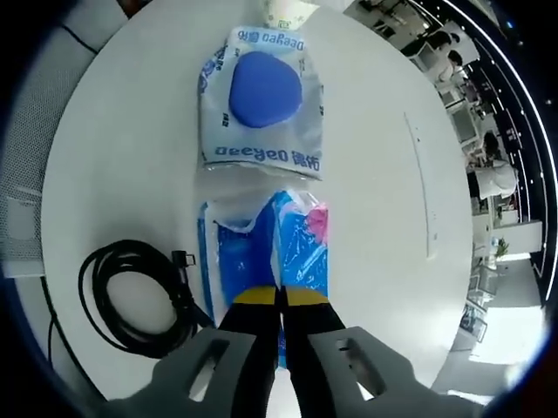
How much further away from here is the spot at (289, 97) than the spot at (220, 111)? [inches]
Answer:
0.8 inches.
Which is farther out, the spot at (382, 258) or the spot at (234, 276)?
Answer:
The spot at (382, 258).
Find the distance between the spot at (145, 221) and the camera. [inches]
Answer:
4.6 inches.
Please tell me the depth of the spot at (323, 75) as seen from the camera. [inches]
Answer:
8.3 inches.
